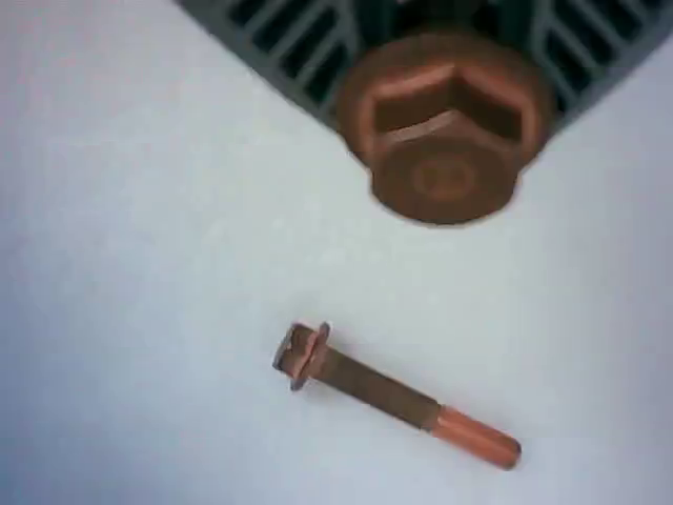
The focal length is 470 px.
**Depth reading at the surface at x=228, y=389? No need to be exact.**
The range from the camera to the surface at x=228, y=389 is 0.30m.

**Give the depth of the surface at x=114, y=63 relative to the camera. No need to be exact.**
The z-distance from the camera to the surface at x=114, y=63 is 0.34m.

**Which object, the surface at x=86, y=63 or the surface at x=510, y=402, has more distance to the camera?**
For the surface at x=86, y=63 versus the surface at x=510, y=402, the deeper object is the surface at x=86, y=63.

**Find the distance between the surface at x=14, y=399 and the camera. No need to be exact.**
Measured from the camera, the surface at x=14, y=399 is 0.33m away.

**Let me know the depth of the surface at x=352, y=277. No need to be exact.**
The surface at x=352, y=277 is at a depth of 0.30m.

